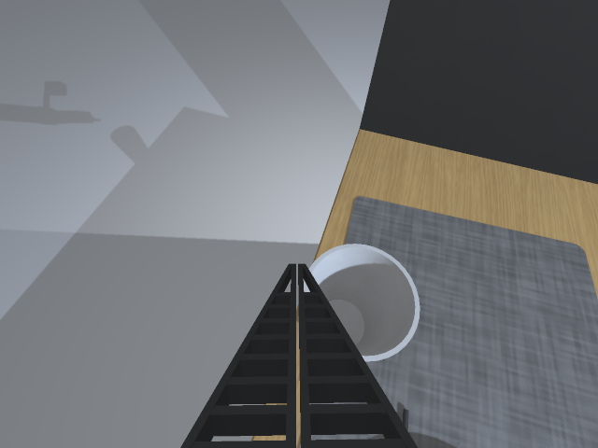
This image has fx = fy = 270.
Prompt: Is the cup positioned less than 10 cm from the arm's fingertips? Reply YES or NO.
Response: NO.

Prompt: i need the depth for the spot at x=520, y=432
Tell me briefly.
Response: It's about 22.7 cm away.

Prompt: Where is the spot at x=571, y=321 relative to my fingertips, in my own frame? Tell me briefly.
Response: 27.4 cm right, 11.5 cm down and 9.4 cm forward.

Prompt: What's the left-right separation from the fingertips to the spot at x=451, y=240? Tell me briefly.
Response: That's 18.1 cm right.

